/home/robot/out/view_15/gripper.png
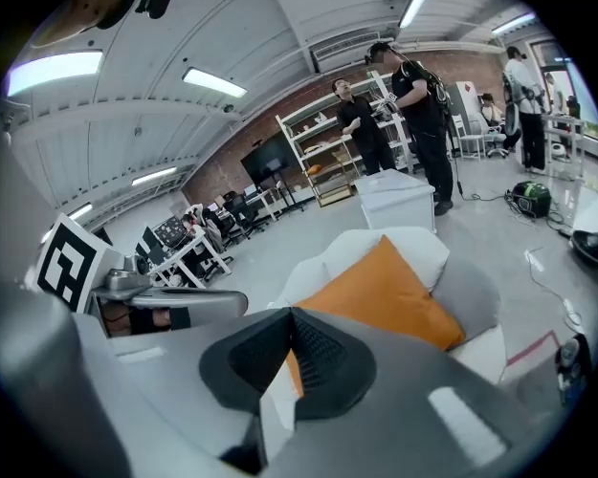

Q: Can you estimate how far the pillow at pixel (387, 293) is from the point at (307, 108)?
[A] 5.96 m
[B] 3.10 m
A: B
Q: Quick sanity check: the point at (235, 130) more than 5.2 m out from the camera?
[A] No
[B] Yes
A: A
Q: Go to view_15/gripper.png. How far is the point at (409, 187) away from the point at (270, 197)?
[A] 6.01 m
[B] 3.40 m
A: B
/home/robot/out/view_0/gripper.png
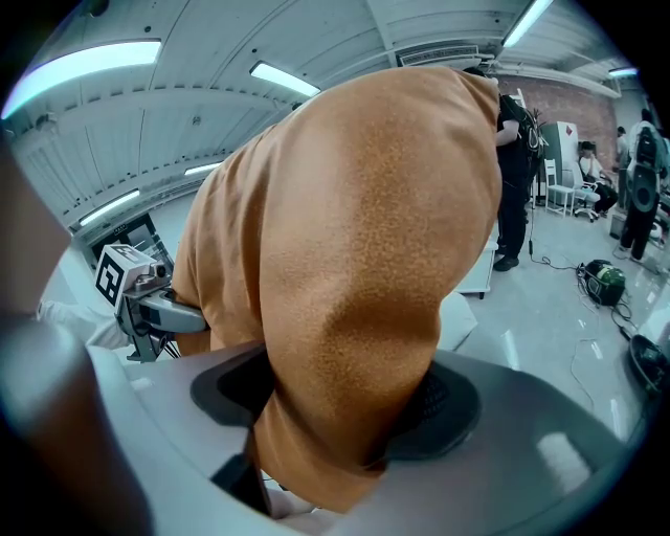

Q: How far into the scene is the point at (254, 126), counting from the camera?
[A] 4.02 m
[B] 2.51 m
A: B
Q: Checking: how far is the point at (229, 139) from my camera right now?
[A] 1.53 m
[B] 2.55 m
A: B
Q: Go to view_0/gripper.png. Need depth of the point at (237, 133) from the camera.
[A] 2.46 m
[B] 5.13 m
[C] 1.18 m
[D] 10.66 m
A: A
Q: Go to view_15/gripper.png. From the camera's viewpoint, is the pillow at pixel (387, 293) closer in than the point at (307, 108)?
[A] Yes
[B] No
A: A
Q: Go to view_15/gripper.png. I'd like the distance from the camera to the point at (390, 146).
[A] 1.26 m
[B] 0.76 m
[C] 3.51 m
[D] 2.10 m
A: D
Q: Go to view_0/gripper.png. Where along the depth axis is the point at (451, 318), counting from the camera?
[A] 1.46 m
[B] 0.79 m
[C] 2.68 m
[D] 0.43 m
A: D
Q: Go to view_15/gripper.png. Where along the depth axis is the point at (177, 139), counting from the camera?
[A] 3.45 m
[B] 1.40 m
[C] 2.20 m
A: C
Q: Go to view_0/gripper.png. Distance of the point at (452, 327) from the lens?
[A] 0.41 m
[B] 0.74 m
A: A
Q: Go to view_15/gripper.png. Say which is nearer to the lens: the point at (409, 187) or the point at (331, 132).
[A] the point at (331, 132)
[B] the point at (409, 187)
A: B
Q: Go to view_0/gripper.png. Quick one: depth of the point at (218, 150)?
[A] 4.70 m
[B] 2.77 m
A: B
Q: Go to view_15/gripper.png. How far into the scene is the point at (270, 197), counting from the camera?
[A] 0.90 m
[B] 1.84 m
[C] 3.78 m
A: C
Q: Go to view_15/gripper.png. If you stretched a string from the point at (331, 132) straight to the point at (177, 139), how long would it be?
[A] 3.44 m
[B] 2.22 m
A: A
